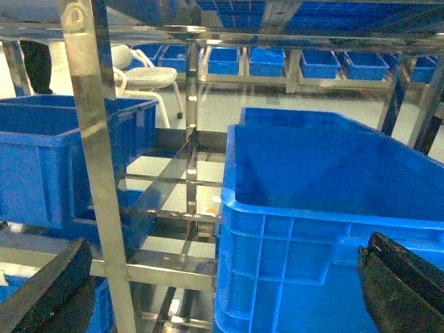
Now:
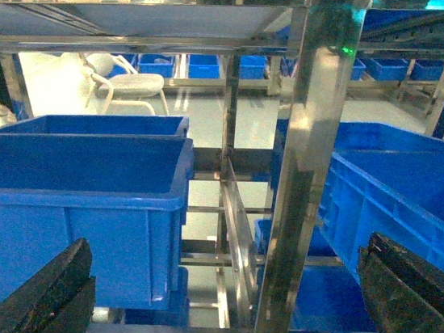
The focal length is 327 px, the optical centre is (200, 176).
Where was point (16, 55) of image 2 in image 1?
[16, 42]
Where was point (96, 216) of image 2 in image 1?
[5, 150]
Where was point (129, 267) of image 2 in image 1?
[32, 192]
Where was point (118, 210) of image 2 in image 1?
[18, 146]
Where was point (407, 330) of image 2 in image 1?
on the gripper
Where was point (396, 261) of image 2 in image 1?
on the gripper
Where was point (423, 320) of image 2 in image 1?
on the gripper
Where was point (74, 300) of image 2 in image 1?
on the gripper
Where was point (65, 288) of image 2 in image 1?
on the gripper
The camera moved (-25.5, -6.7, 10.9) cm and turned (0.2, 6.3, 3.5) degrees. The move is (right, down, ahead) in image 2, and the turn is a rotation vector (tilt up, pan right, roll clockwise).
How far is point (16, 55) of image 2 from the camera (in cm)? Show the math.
In image 1: (16, 42)
Lens distortion: small
With the camera's turn undone = (16, 42) rotated by (-0.2, -6.3, -3.5) degrees = (-43, 47)
Parallax in x = -43 - 16 = -59 px
Pixels from centre = -43 - 200 = -243 px
Depth = (focal length · move right - pixels from centre · move ahead) / parallax = (327 · (-25.5) - (-243) · 10.9) / (-59) = (-8338.5 - (-2648.7)) / (-59) = -5689.8 / (-59) = 96.4 cm
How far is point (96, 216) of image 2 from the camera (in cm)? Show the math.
In image 1: (5, 150)
Lens distortion: small
With the camera's turn undone = (5, 150) rotated by (-0.2, -6.3, -3.5) degrees = (-49, 163)
Parallax in x = -49 - 96 = -145 px
Pixels from centre = -49 - 200 = -249 px
Depth = (focal length · move right - pixels from centre · move ahead) / parallax = (327 · (-25.5) - (-249) · 10.9) / (-145) = (-8338.5 - (-2714.1)) / (-145) = -5624.4 / (-145) = 38.8 cm
